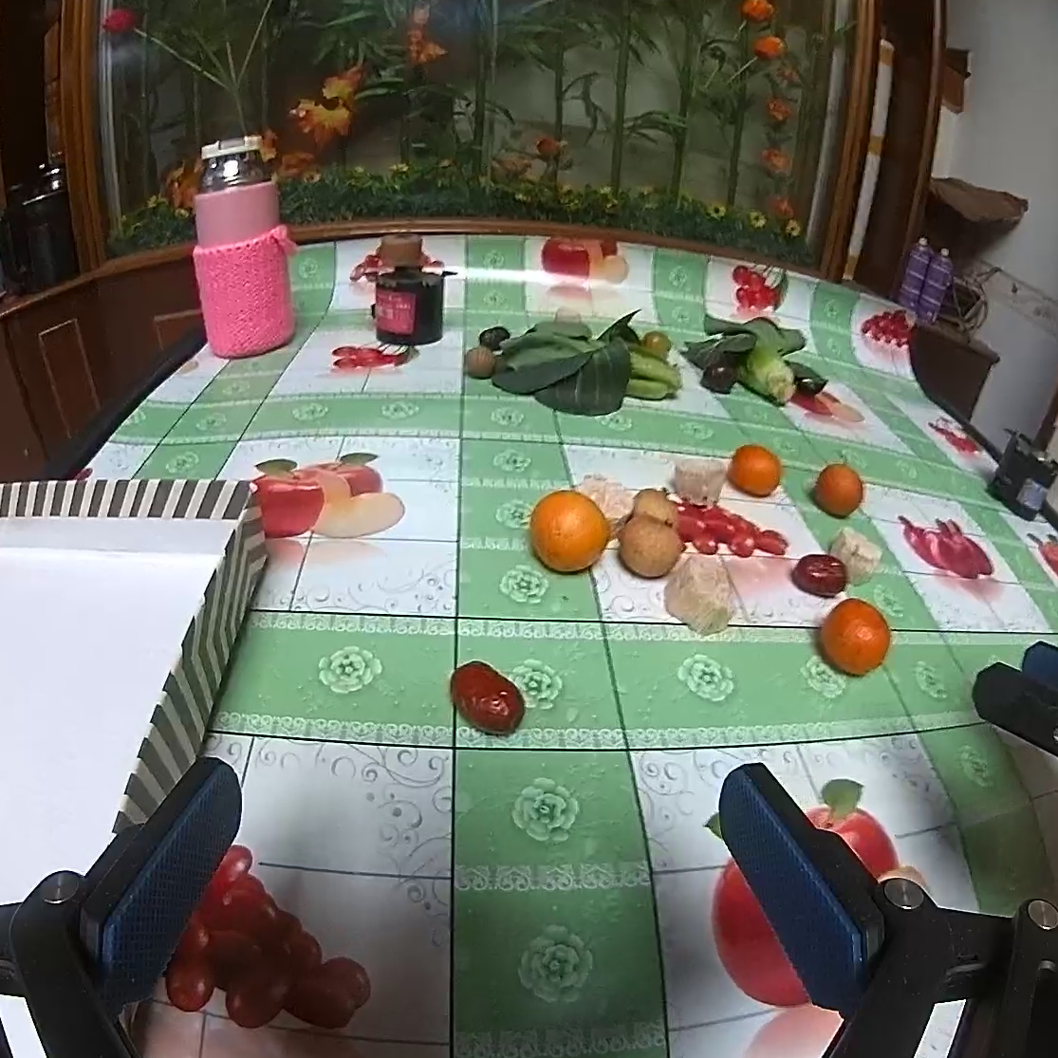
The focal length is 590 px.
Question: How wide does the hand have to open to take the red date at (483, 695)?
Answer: about 0.7 inches

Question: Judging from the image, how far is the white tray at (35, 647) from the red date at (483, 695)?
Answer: about 7.3 inches

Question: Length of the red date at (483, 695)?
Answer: about 1.1 inches

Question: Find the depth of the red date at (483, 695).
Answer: about 7.3 inches

